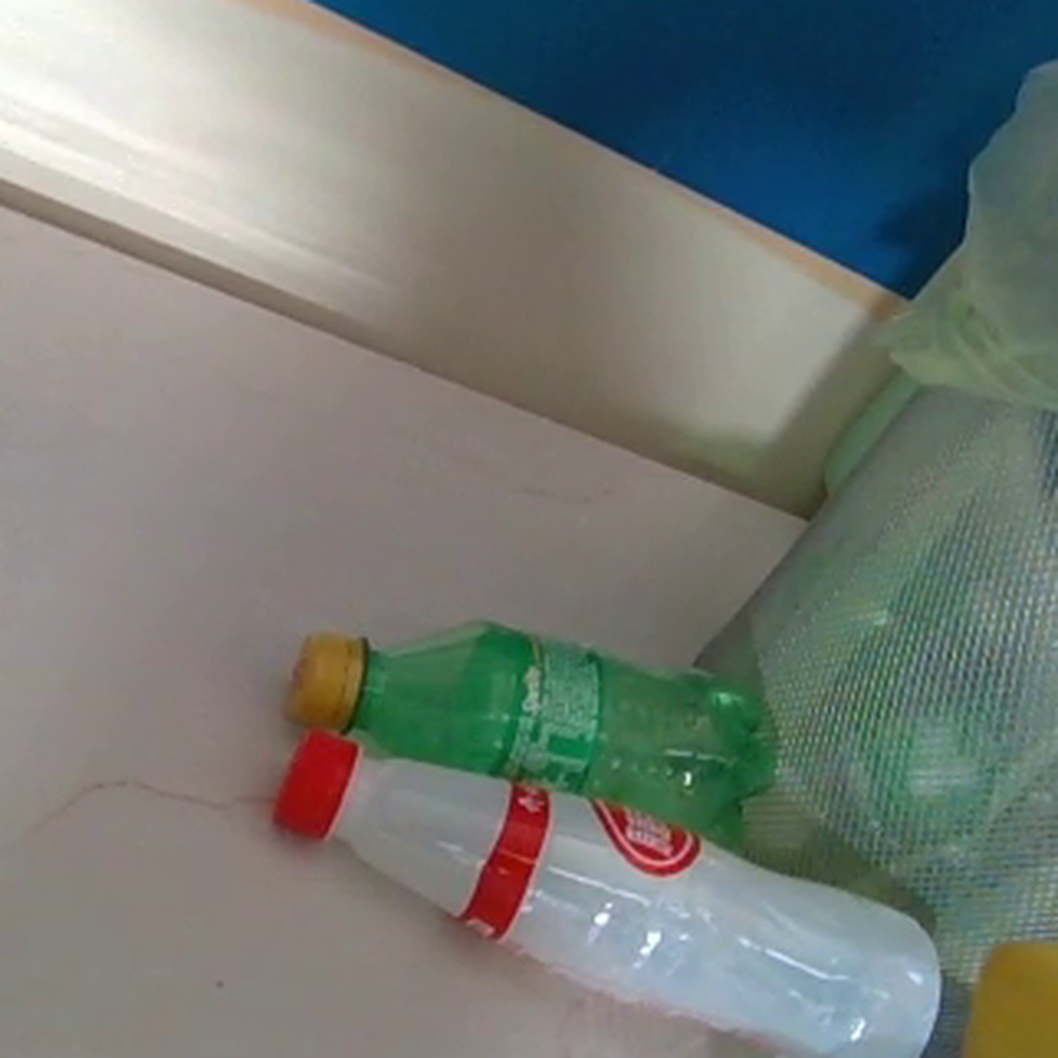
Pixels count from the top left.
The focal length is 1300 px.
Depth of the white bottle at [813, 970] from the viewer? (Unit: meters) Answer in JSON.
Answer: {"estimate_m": 0.377}
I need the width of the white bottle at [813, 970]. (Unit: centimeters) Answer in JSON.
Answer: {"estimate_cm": 5.1}
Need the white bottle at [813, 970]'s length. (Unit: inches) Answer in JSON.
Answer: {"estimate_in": 7.9}
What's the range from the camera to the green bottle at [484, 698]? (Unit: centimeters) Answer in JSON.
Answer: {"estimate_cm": 40.2}
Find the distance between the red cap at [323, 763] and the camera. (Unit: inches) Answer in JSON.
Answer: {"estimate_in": 14.8}
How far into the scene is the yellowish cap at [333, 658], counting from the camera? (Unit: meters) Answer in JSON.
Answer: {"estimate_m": 0.408}
